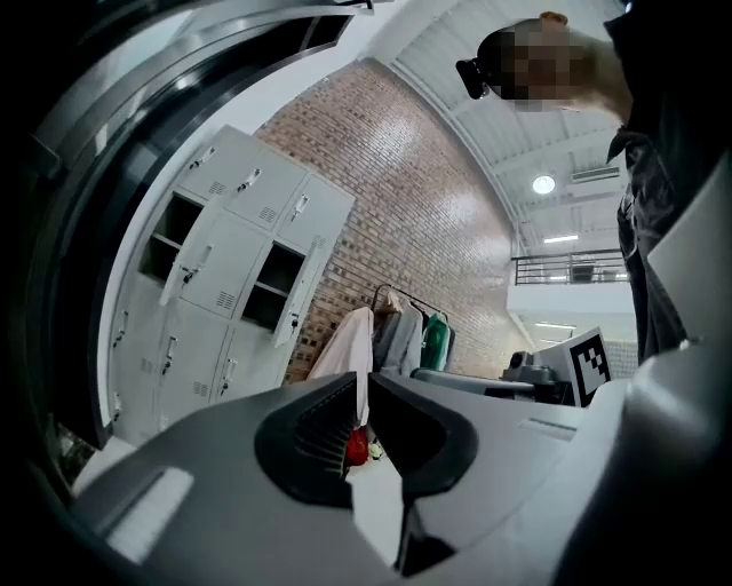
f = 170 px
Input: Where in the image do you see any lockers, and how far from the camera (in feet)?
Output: [228, 264], 2.2 ft
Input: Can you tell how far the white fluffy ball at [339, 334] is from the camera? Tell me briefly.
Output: I don't see the white fluffy ball anywhere in the frame.
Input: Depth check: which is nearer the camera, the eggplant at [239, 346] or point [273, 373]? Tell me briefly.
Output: I can't answer that: there isn't an eggplant in the photo.
